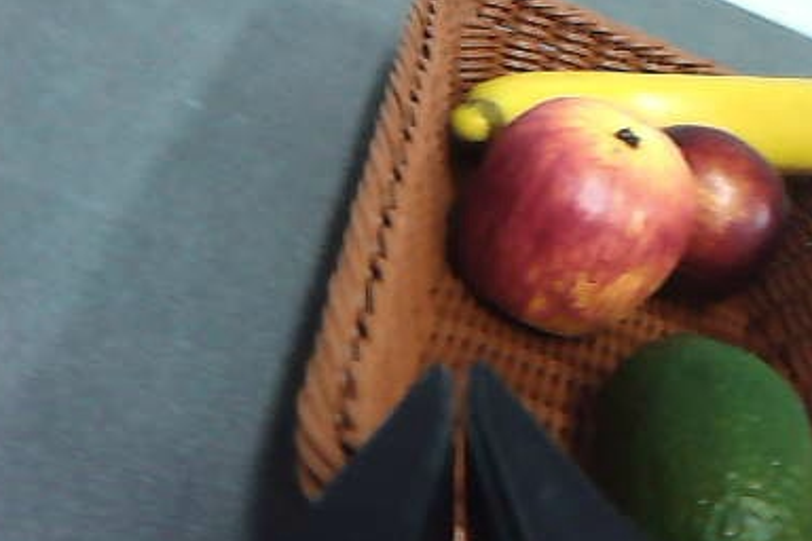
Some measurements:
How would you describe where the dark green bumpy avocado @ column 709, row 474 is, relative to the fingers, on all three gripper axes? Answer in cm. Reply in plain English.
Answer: To get to the dark green bumpy avocado @ column 709, row 474: 5.7 cm right, 7.6 cm down and 8.0 cm forward.
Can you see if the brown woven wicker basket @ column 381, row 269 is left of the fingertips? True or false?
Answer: True.
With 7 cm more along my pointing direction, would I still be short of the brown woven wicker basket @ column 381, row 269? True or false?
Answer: True.
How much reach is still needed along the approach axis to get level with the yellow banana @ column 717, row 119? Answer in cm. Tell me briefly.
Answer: 24.7 cm ahead.
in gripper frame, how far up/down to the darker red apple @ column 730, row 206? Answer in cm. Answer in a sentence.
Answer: In gripper coordinates, the vertical correction needed to align with the darker red apple @ column 730, row 206 is 5.7 cm down.
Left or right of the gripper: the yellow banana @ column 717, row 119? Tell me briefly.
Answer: Confirmed: right.
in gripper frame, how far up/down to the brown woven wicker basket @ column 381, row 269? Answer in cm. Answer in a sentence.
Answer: The TCP, moving up or down in the gripper frame to center on the brown woven wicker basket @ column 381, row 269, needs to go 3.1 cm down.
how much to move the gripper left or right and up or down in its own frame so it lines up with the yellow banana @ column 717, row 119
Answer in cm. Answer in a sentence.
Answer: The alignment correction needed for the yellow banana @ column 717, row 119 in the gripper frame is 9.8 cm right and 4.3 cm down.
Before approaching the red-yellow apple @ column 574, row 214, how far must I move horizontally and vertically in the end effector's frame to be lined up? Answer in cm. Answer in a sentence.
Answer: Aligning the claw with the red-yellow apple @ column 574, row 214 in the tool frame takes 3.2 cm right and 4.0 cm down.
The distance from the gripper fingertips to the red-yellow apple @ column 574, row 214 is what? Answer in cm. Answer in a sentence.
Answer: It's 15.6 cm.
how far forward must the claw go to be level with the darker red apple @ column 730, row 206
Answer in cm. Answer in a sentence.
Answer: That'd be 19.6 cm.
